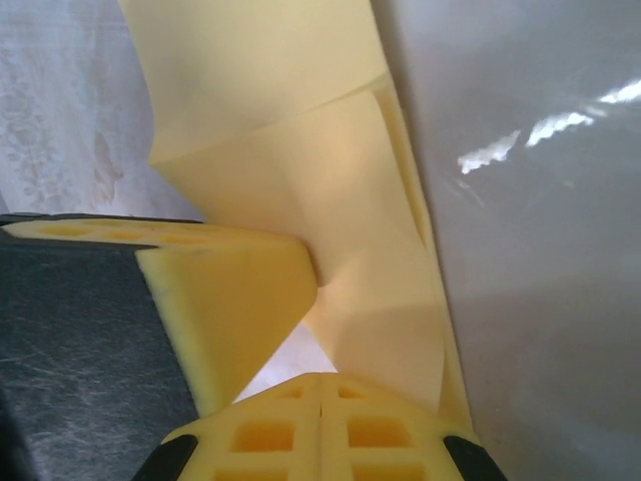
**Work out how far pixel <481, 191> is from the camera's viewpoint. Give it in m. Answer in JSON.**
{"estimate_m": 0.062}

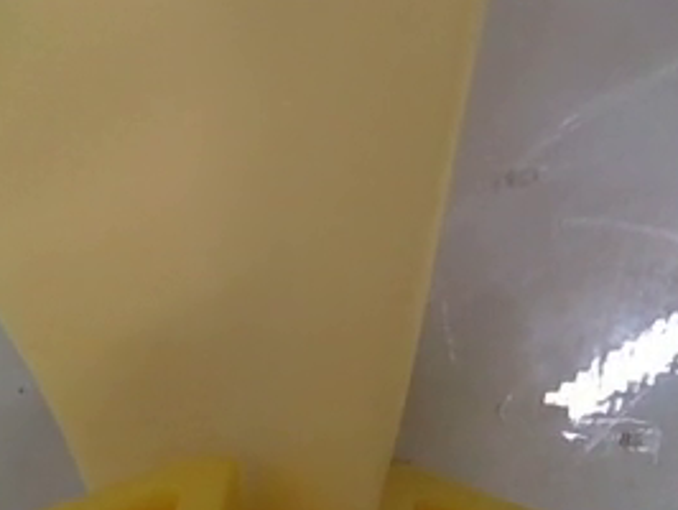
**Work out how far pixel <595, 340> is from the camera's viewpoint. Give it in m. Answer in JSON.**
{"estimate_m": 0.102}

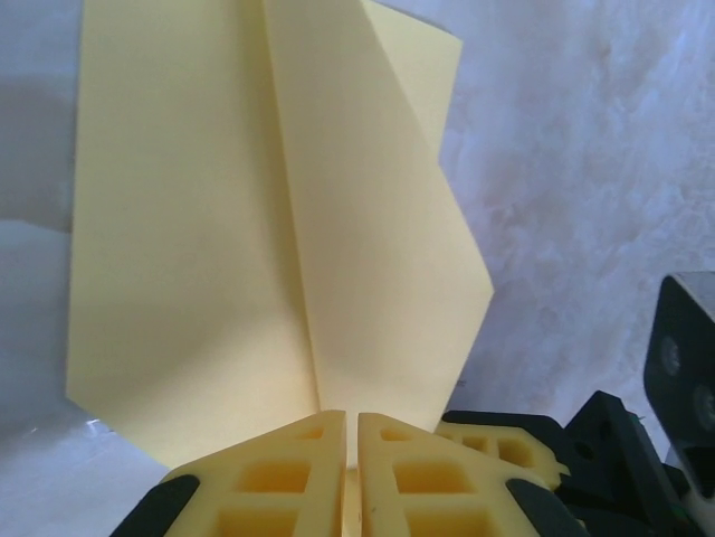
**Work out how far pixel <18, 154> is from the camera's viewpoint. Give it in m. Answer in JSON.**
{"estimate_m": 0.075}

